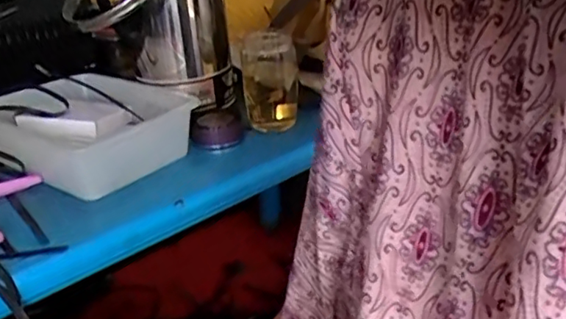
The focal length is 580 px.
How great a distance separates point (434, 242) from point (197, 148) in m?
0.619

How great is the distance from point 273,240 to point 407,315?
1.292 m

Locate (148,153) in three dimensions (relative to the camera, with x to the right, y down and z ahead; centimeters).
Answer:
(-16.7, -0.7, 72.9)

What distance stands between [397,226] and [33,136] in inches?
25.10

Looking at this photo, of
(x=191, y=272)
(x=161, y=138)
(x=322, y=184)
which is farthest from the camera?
(x=191, y=272)

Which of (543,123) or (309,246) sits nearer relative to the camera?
(543,123)

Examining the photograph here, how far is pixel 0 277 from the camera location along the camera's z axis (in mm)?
568

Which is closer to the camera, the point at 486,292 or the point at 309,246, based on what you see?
the point at 486,292

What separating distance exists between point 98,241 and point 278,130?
333 mm

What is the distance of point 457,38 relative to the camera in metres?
0.205

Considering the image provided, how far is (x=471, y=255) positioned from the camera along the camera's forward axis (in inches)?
7.62

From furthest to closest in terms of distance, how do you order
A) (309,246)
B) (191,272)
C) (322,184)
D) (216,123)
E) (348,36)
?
(191,272) → (216,123) → (309,246) → (322,184) → (348,36)

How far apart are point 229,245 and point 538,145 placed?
1.270 metres

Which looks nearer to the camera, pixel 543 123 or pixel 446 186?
pixel 543 123

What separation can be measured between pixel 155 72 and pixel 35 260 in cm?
38.2

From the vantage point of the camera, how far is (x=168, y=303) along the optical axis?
1307 mm

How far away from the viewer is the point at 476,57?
196 mm

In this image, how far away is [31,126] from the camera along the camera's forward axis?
754 mm

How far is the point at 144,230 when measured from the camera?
644 millimetres

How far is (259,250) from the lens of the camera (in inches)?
58.10

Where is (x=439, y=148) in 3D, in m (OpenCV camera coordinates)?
(0.056, -0.004, 0.211)

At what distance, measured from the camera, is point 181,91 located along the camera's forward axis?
2.861ft

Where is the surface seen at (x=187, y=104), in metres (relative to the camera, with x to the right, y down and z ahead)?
(-0.127, -0.073, 0.778)
